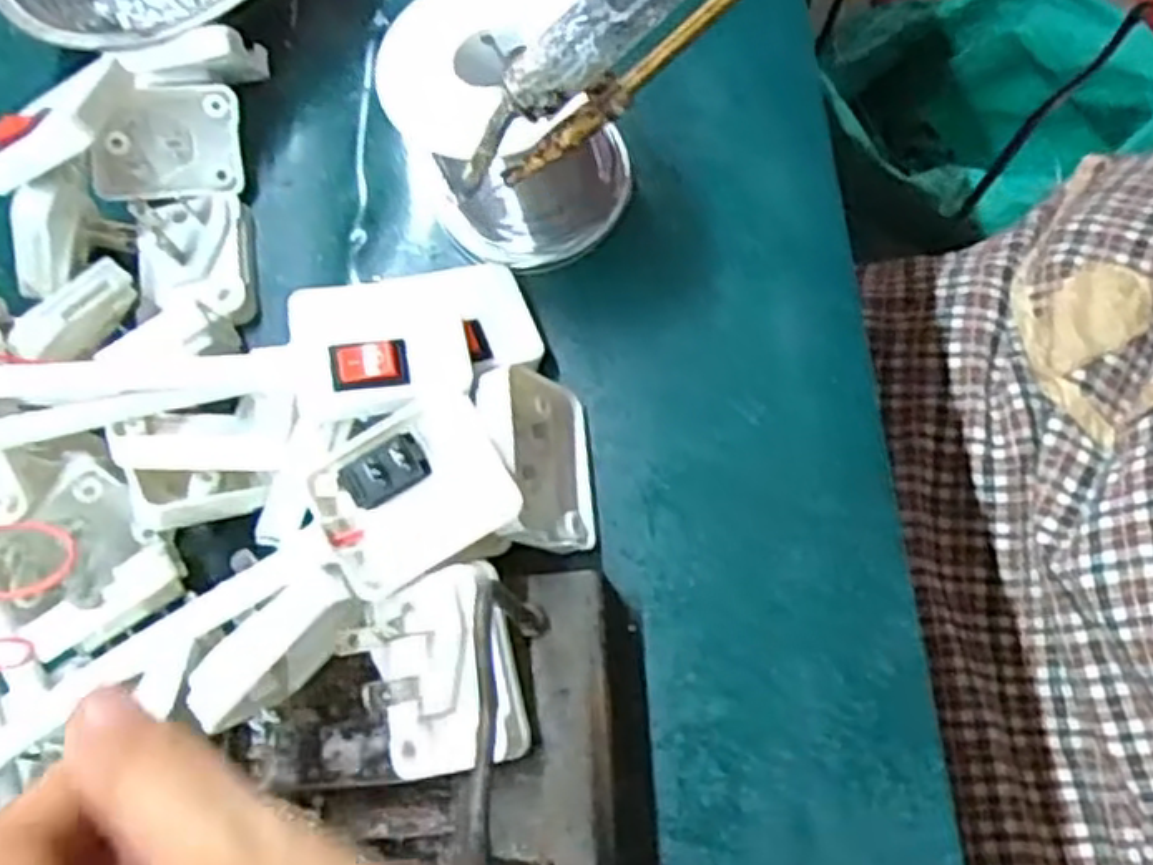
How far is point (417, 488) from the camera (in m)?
0.259
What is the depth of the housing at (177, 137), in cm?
36.1
